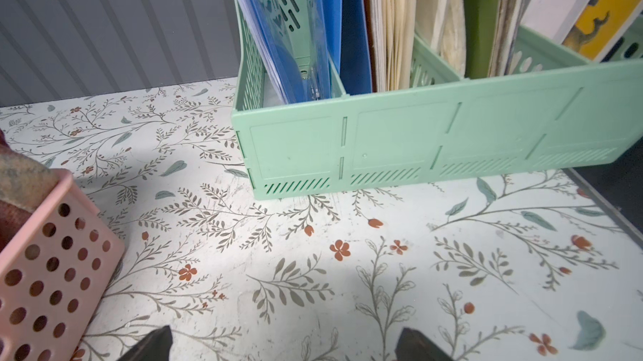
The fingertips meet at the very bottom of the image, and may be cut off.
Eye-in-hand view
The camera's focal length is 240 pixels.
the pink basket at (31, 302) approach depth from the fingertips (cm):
4
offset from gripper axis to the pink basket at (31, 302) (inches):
6 to the left, 1 down
